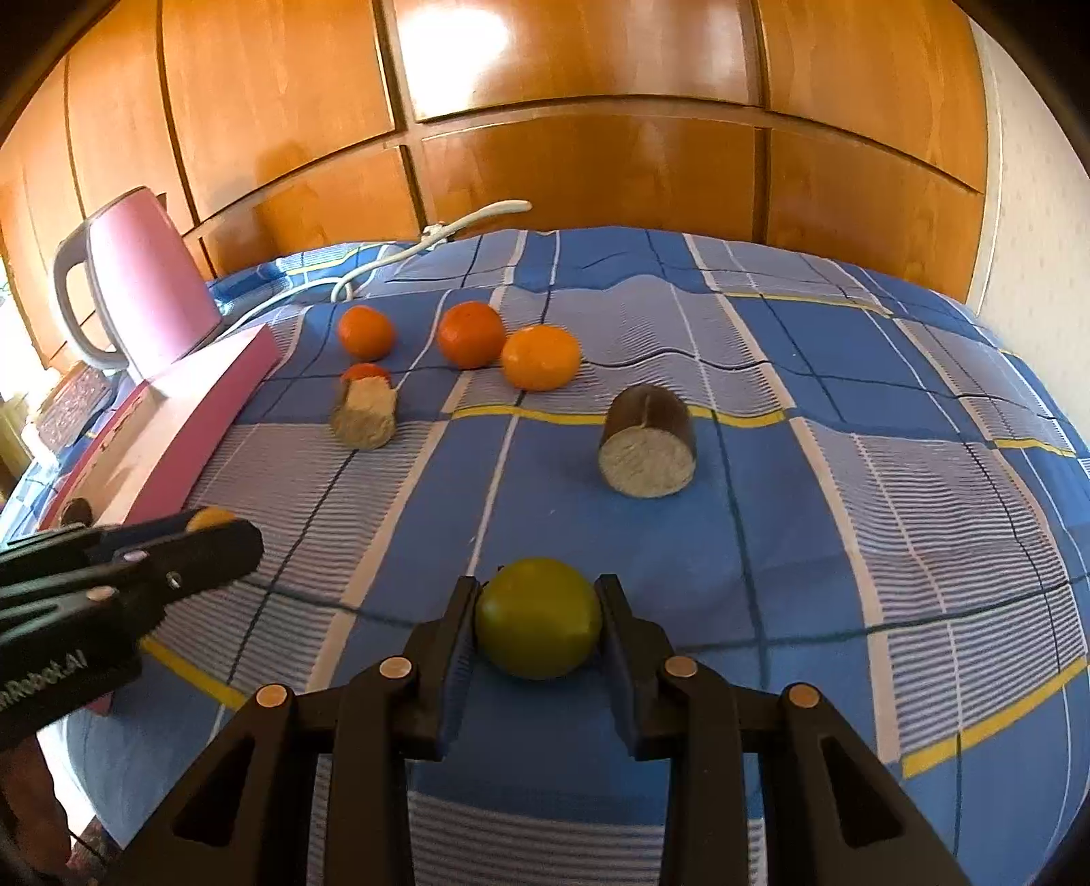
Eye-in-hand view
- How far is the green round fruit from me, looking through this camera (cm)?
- 9.5 centimeters
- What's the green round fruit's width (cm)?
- 3.2 centimeters
